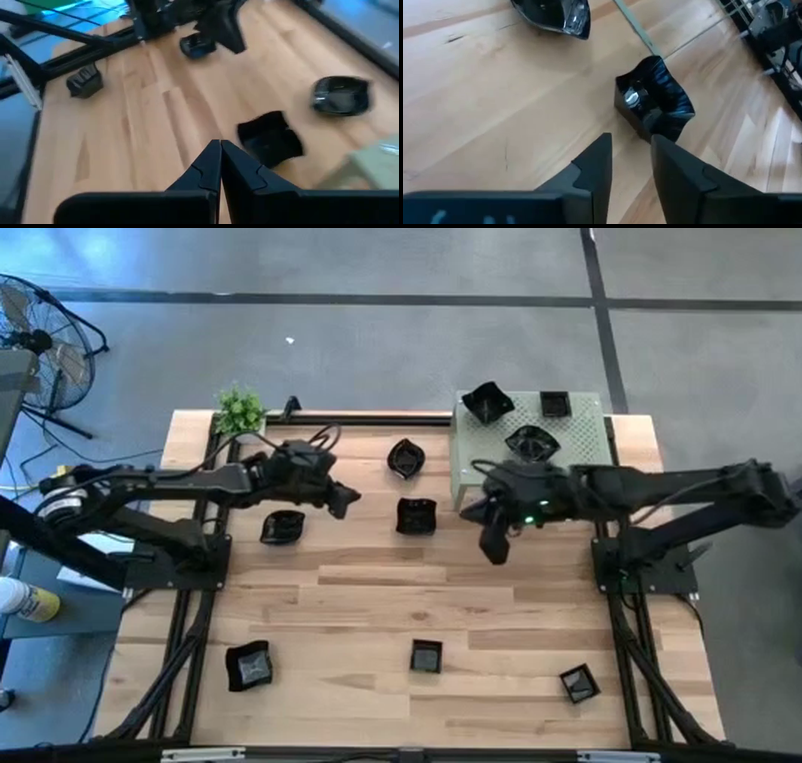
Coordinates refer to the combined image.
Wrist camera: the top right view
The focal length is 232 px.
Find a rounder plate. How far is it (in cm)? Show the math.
Location: (548, 5)
Edges: (514, 7), (589, 7)
Apparent size = 589 - 514 = 75 px
True size ≈ 6.8 cm
Distance = focal length * true size / apparent size = 232 * 6.8 / 75 = 21.0 cm
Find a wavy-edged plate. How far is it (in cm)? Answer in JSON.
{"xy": [655, 107], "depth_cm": 28.0}
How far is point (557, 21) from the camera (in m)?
0.226
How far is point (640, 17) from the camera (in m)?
0.333
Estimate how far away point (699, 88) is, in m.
0.356
